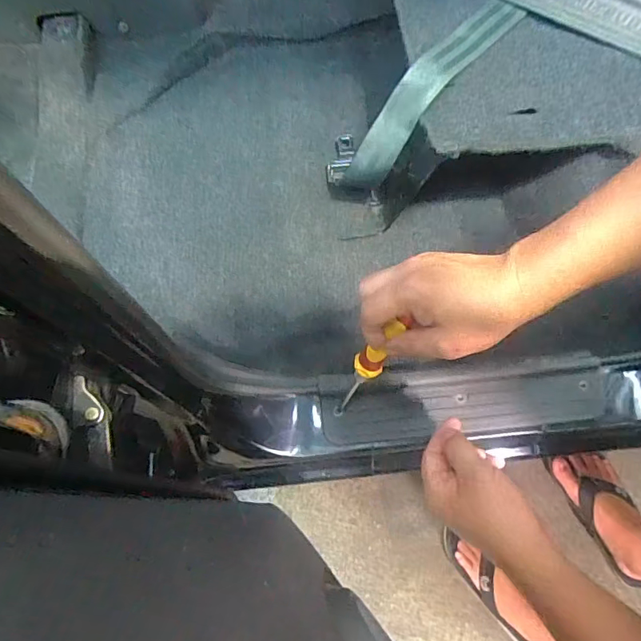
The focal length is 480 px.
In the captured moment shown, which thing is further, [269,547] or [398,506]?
[398,506]

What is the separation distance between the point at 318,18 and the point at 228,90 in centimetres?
18.7

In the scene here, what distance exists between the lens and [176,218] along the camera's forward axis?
0.676m

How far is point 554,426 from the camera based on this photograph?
1.839 feet

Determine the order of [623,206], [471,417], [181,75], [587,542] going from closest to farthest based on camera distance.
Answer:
[623,206] → [471,417] → [181,75] → [587,542]

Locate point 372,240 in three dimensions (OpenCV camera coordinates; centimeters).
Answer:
(7.0, -11.0, 65.8)

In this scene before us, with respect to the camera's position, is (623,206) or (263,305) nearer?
(623,206)

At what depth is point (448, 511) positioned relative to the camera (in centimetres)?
40.5

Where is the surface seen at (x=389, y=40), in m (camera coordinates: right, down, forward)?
(0.113, -0.459, 0.788)

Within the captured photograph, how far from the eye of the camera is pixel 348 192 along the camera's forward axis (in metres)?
0.683

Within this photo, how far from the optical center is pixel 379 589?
90.7cm

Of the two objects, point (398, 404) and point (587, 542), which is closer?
point (398, 404)

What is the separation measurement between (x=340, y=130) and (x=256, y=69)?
17.8 centimetres

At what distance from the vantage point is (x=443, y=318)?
1.216ft

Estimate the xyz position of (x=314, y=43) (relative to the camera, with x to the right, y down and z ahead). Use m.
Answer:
(-0.010, -0.448, 0.779)

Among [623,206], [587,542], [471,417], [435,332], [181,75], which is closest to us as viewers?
[623,206]

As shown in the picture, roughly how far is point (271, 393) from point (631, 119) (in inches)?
19.43

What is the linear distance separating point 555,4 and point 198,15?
503 millimetres

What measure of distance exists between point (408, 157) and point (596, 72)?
22.5cm

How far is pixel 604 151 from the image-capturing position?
1.723ft

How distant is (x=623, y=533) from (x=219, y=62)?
104.9cm

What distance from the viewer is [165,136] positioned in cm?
72.4

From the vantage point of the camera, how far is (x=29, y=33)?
0.719m
